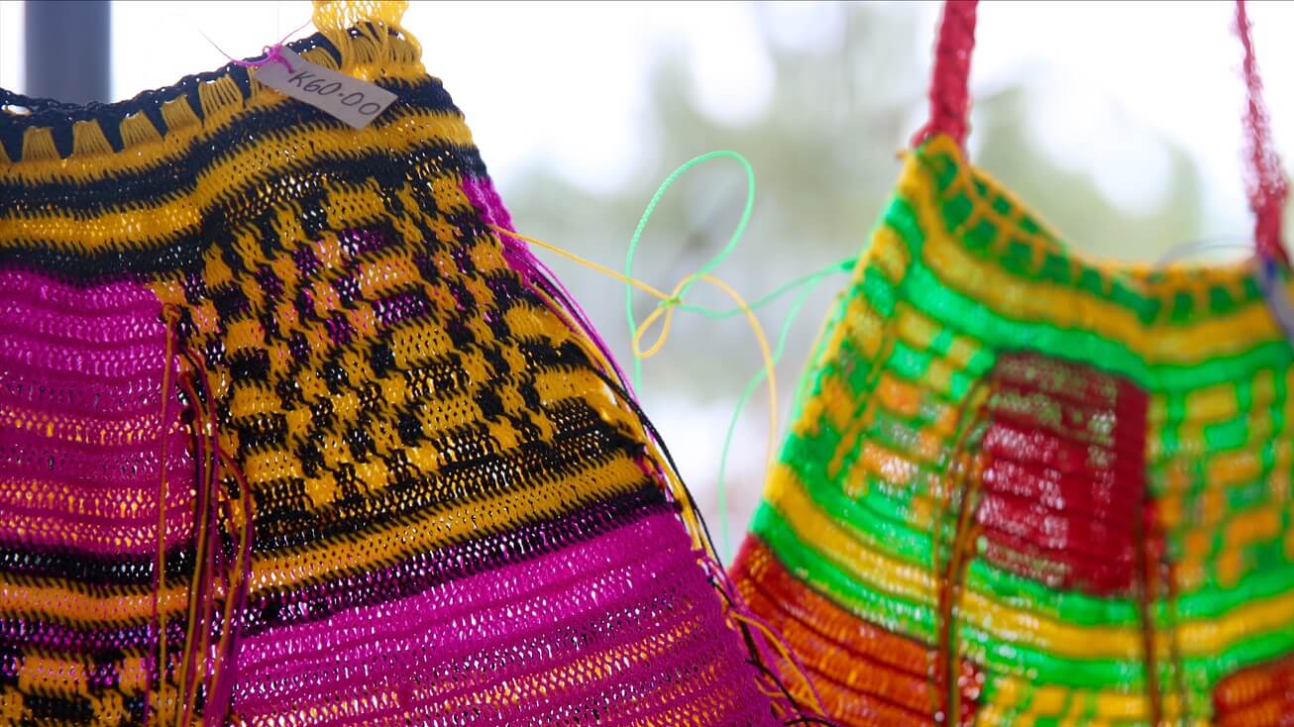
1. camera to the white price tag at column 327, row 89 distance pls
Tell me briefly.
It's 556 mm away.
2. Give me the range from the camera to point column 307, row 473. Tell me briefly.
The camera is 560 mm from point column 307, row 473.
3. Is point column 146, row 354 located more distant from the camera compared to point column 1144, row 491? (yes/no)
no
